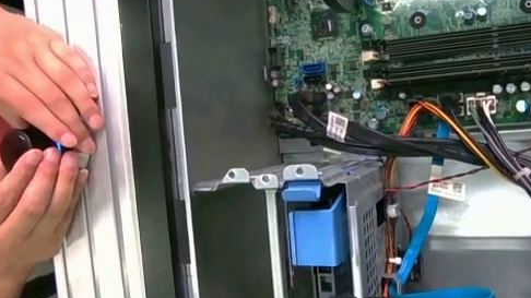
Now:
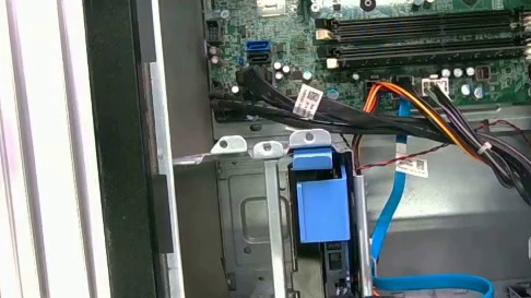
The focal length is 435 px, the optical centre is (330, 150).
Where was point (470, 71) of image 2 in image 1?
[525, 86]
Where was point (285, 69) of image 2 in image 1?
[336, 89]
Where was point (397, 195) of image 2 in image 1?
[429, 219]
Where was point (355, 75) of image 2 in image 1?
[402, 94]
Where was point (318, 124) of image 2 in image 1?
[350, 147]
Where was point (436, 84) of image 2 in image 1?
[481, 103]
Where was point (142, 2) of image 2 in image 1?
[165, 59]
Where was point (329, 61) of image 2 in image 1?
[373, 82]
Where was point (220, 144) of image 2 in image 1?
[229, 175]
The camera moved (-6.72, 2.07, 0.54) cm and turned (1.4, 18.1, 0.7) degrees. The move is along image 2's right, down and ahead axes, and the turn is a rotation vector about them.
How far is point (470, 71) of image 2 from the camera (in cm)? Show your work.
In image 1: (525, 86)
Lens distortion: small
Corrected for the turn = (525, 86) rotated by (-1.4, -18.1, -0.7) degrees = (375, 100)
Shift in x = 375 − 470 = -95 px
Pixels from centre = 375 − 330 = 45 px
Depth = (focal length × move right − pixels from centre × move ahead) ÷ shift = (435 × (-6.72) − 45 × 0.54) ÷ (-95) = (-2923.2 − 24.3) ÷ (-95) = -2947.5 ÷ (-95) = 31.0 cm
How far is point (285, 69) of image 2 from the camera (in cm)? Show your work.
In image 1: (336, 89)
Lens distortion: small
Corrected for the turn = (336, 89) rotated by (-1.4, -18.1, -0.7) degrees = (194, 98)
Shift in x = 194 − 285 = -91 px
Pixels from centre = 194 − 330 = -136 px
Depth = (focal length × move right − pixels from centre × move ahead) ÷ shift = (435 × (-6.72) − (-136) × 0.54) ÷ (-91) = (-2923.2 − (-73.44)) ÷ (-91) = -2849.76 ÷ (-91) = 31.3 cm
